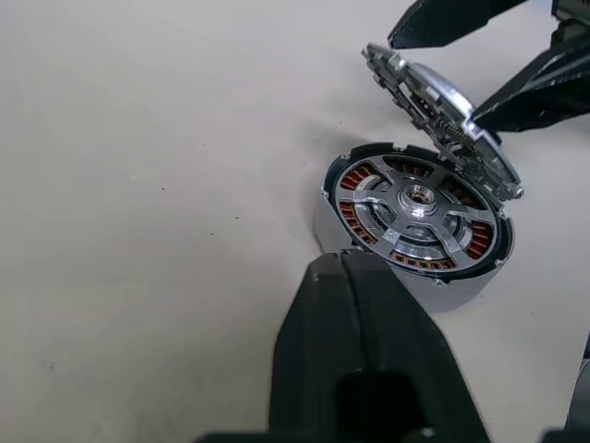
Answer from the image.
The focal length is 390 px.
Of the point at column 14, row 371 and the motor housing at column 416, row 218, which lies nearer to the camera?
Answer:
That would be the point at column 14, row 371.
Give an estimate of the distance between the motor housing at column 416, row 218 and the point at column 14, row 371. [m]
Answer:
Close to 0.138 m.
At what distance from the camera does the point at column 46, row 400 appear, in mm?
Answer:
Its depth is about 104 mm.
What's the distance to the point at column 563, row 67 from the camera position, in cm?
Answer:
Depth: 12.8 cm.
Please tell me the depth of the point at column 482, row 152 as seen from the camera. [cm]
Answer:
About 14.8 cm.
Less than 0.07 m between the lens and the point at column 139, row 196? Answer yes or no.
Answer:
no
